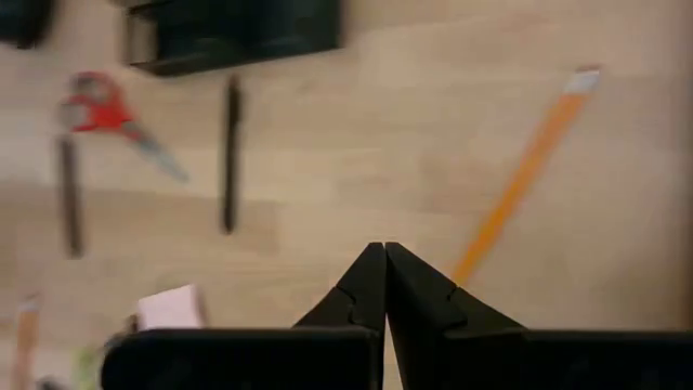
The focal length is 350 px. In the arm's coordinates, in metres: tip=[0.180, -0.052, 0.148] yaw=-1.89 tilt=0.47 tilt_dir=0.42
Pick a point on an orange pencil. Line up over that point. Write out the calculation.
Orange pencil: at (564, 112)
Where the gripper would land: (431, 218)
Gap right in the picture ≈ 0.086 m
Gap up in the picture ≈ 0.073 m
Picture right, in the arm's axes = (cos(yaw), sin(yaw)) = (cos(-1.89), sin(-1.89)) = (-0.314, -0.949)
Picture up, in the arm's axes = (-sin(yaw), cos(yaw)) = (0.949, -0.314)
Move = gap right × picture right + gap up × picture up = 0.086 × (-0.314, -0.949) + 0.073 × (0.949, -0.314) = (0.042, -0.105) m
Goal = tip + move = (0.180, -0.052) + (0.042, -0.105) = (0.222, -0.157) m
Length of the move = √(0.042² + (-0.105)²) = 0.113 m
Lined up already (within 0.02 m)? 0.113 ≥ 0.02, so no
